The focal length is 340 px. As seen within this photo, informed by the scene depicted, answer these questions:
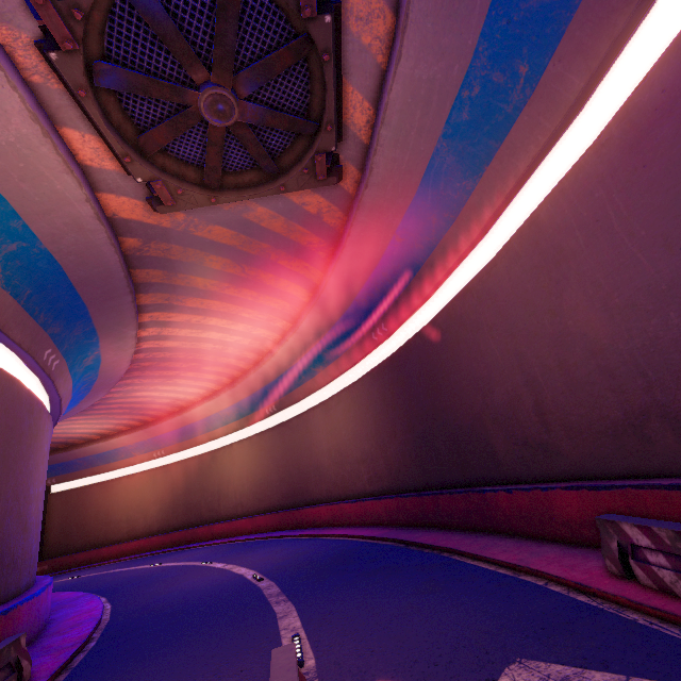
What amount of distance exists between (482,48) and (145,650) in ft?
50.4

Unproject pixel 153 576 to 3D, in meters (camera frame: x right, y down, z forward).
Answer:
(-10.05, 12.69, 18.33)

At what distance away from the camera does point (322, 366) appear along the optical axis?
2197cm

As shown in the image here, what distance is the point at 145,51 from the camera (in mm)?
7074

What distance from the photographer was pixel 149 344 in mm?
19312

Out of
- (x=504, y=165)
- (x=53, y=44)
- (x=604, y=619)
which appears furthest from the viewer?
(x=504, y=165)

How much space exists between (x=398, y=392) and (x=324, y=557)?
7595 mm

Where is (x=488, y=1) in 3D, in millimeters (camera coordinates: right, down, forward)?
(2871, -6555, 6586)

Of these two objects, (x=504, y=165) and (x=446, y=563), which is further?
(x=446, y=563)

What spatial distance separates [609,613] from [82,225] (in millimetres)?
14485

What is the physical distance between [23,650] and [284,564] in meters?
8.18

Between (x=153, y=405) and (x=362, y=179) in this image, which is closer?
(x=362, y=179)

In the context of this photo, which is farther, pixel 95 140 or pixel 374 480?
pixel 374 480

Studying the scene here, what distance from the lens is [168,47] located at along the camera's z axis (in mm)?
6906

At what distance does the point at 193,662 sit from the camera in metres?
6.67

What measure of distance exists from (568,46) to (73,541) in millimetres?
50054

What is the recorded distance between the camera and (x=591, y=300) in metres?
7.39

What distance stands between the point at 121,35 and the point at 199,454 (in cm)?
3306

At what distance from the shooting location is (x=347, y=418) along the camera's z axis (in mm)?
20781

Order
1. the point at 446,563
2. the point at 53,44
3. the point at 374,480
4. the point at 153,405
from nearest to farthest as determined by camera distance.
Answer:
the point at 53,44 < the point at 446,563 < the point at 374,480 < the point at 153,405

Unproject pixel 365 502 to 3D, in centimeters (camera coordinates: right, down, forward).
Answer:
(133, 862, 1809)

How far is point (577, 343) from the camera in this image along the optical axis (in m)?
7.88

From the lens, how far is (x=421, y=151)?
9586mm
